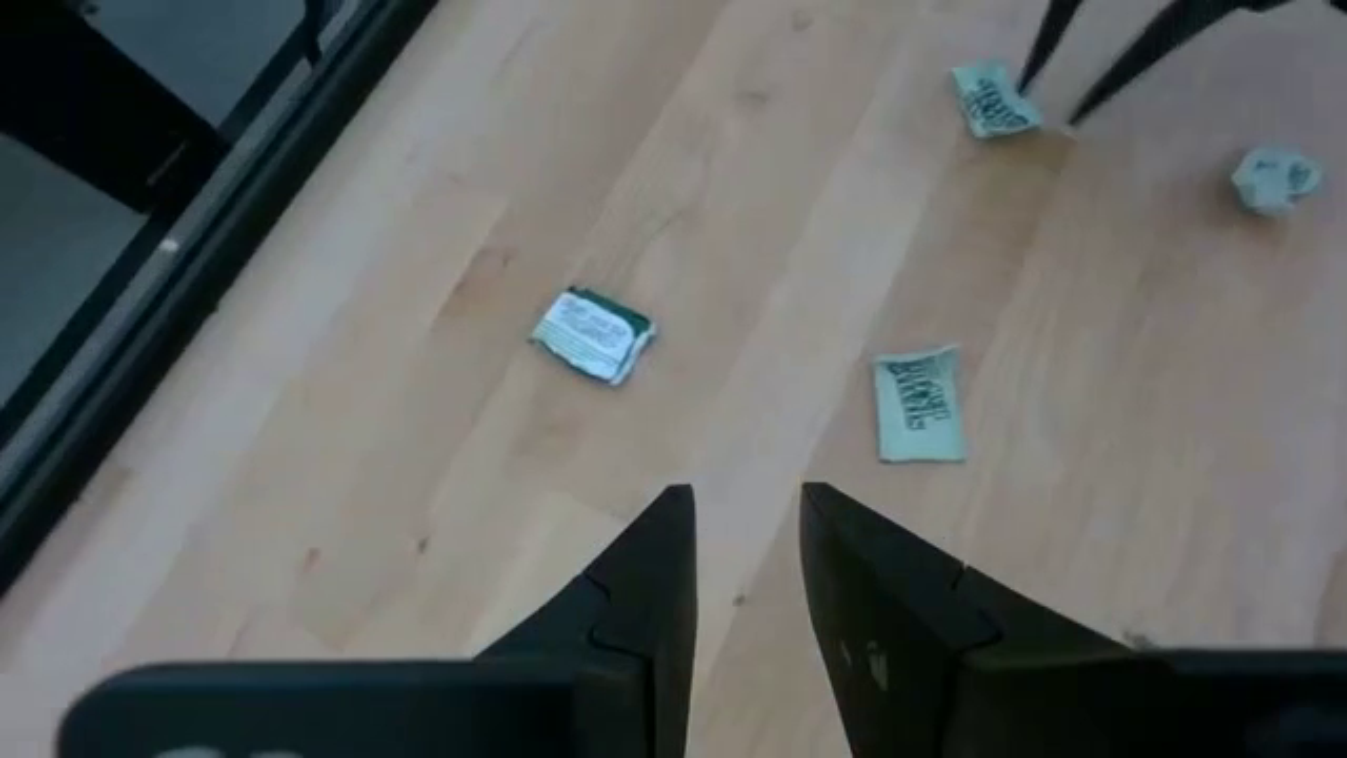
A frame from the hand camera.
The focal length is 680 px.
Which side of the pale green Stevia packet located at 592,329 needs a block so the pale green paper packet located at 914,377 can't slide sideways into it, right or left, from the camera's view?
Right.

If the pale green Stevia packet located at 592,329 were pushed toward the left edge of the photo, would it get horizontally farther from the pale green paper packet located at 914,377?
Yes.

